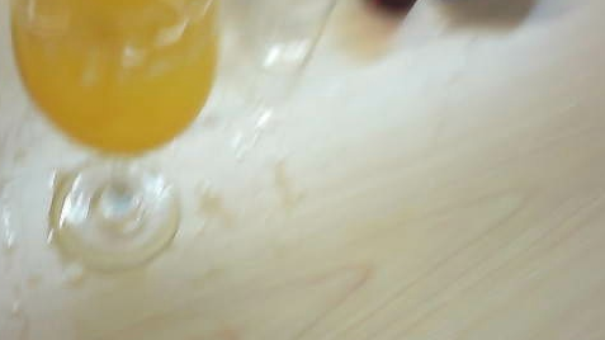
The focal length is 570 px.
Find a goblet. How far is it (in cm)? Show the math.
Location: (113, 48)
Endpoints: (21, 73), (213, 77)
Apparent span = √((213 − 21)² + (77 − 73)²) = 192 px
Physical span ≈ 6.9 cm
Distance from the camera = focal length × physical span ÷ apparent span = 570 × 6.9 ÷ 192 = 20.5 cm
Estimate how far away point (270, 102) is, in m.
0.424
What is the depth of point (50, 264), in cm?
33.5
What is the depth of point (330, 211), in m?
0.396
